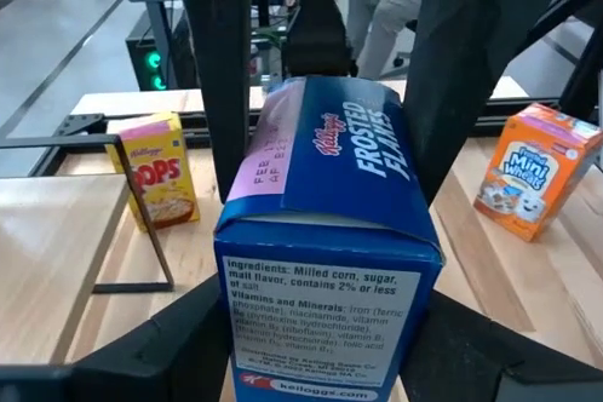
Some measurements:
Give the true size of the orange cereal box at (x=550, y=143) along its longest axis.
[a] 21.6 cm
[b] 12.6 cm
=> b
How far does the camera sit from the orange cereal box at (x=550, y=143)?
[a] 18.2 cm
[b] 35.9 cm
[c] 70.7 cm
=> b
